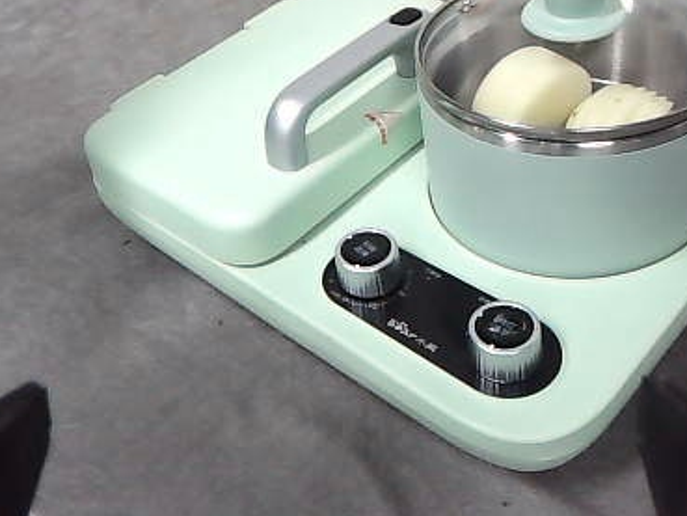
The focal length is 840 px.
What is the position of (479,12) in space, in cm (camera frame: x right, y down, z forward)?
(7.5, -13.6, 45.6)

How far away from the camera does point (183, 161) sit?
18.96 inches

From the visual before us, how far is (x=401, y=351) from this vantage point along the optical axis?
1.327 feet

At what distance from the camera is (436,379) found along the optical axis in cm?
39.1

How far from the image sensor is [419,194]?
0.483m

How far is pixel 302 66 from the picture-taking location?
1.750 feet

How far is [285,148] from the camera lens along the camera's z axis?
45.3 cm

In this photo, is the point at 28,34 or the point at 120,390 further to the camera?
the point at 28,34

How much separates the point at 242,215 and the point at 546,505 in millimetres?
207

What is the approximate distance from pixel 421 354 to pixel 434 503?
71 millimetres

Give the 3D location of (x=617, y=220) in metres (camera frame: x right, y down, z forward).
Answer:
(0.128, -0.018, 0.394)

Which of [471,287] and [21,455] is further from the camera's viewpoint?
[471,287]

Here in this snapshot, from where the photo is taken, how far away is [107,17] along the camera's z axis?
81.4 centimetres

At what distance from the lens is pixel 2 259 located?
0.574 meters

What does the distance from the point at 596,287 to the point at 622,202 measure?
0.165 ft

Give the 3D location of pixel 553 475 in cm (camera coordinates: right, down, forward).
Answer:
(10.0, 10.4, 40.9)

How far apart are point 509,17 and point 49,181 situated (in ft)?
1.203

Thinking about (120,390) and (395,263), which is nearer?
(395,263)

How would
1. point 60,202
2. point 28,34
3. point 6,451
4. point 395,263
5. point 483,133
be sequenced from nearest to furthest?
point 6,451 → point 483,133 → point 395,263 → point 60,202 → point 28,34

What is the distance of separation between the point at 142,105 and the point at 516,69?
0.781 ft

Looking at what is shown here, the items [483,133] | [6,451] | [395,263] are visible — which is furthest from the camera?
[395,263]

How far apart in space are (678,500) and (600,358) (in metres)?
0.285

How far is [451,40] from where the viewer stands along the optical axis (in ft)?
1.472
